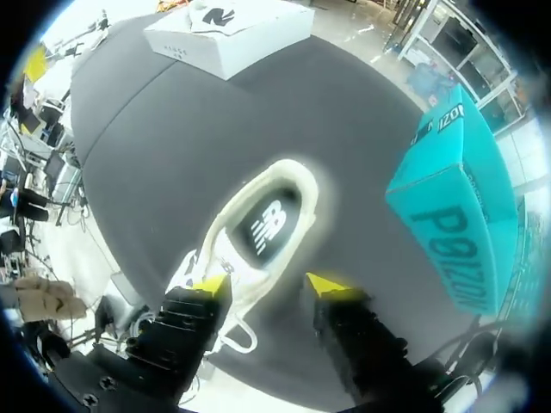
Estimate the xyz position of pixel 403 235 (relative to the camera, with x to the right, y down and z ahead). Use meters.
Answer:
(0.224, 0.045, 0.243)

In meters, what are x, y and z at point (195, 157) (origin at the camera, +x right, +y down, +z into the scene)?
(-0.115, -0.079, 0.260)

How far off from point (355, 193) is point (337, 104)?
0.17 metres

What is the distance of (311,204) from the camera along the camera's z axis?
147 millimetres

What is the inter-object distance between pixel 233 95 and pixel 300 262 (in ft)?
0.98

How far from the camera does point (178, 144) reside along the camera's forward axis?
10.38 inches

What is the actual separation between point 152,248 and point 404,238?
0.41 metres

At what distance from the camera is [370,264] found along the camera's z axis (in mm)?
237

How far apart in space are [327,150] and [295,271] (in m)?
0.19

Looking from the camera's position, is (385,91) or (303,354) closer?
(303,354)

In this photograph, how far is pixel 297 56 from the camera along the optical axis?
0.967 ft

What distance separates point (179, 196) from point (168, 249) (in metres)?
0.08

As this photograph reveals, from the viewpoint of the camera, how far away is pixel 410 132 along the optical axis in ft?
0.89

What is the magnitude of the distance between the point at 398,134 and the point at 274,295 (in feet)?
1.19

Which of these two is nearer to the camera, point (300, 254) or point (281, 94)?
point (300, 254)

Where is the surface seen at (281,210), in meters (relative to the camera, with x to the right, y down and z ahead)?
(0.013, 0.002, 0.192)

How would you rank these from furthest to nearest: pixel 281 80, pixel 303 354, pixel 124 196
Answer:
pixel 281 80 → pixel 124 196 → pixel 303 354

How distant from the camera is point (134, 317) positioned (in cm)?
66.7

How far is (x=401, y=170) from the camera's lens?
9.26 inches

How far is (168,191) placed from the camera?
0.25 meters

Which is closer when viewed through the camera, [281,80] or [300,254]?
[300,254]

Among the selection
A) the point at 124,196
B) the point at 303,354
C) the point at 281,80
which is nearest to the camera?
the point at 303,354

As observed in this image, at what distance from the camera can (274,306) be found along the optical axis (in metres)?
0.23
